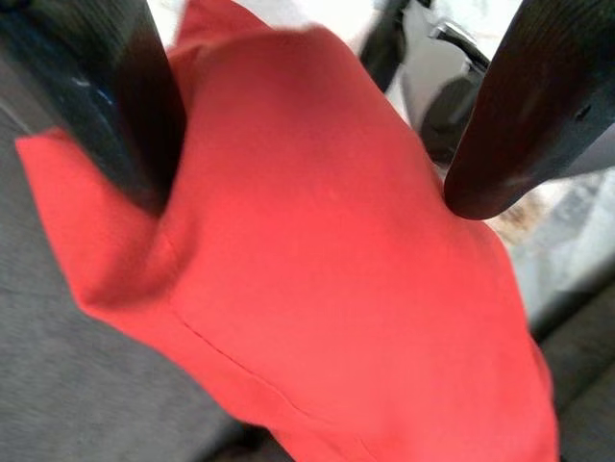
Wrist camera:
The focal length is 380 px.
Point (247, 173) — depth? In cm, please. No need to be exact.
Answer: 7 cm
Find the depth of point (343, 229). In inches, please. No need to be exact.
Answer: 3 in
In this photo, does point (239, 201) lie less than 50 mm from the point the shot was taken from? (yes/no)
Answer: No
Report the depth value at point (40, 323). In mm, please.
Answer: 158 mm
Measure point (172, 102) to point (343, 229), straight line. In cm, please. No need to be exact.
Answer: 4 cm
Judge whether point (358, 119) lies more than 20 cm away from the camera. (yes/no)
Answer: No
